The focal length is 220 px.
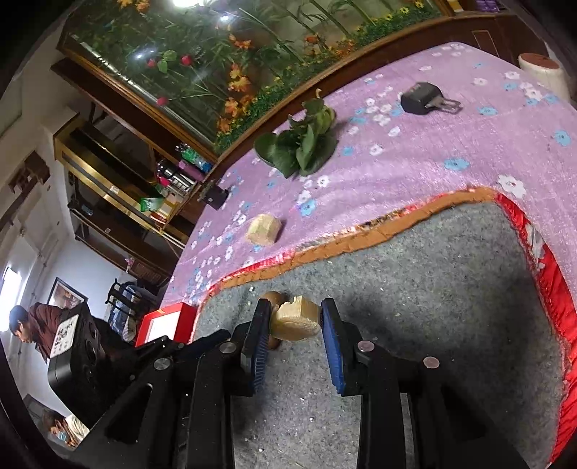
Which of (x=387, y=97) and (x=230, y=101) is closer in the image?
(x=387, y=97)

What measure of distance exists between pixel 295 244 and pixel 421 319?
6.04 inches

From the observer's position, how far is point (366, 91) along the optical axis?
33.7 centimetres

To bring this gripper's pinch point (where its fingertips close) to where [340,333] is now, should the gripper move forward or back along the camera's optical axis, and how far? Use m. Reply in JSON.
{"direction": "back", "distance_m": 0.041}

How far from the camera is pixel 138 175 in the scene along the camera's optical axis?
1.86m

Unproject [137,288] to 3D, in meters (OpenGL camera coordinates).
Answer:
(-2.661, -0.690, -3.054)

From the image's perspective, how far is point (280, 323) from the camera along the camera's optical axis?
11.2cm

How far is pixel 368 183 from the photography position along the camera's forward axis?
0.21 meters

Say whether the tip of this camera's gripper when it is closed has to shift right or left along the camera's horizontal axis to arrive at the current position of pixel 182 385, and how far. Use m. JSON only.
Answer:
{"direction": "left", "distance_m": 0.042}

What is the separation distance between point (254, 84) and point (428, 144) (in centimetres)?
125.1

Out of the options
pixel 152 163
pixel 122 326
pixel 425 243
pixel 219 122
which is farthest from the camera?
pixel 122 326

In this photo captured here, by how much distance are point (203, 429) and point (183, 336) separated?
1.050 ft

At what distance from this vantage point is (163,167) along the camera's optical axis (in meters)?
1.66

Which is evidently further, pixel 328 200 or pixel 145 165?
pixel 145 165

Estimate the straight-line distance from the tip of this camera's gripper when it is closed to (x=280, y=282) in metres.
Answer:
0.09

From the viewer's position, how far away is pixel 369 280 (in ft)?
0.50

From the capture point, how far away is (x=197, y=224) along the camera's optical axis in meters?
0.64

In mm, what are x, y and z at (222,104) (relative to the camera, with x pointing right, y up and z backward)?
(-458, 918, -1143)

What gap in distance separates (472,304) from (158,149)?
1.90 meters

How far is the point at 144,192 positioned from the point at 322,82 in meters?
2.01

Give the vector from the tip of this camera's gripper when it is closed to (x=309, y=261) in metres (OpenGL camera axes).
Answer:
(0.013, 0.025, -0.072)

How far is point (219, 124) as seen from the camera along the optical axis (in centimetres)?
127.6

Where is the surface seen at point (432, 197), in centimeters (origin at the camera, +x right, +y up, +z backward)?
(10.1, 3.7, -13.7)

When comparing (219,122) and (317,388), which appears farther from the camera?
(219,122)

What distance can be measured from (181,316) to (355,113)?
45.2 cm

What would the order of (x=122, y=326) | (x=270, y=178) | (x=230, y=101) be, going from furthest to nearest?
1. (x=122, y=326)
2. (x=230, y=101)
3. (x=270, y=178)

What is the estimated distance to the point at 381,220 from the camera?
0.16 meters
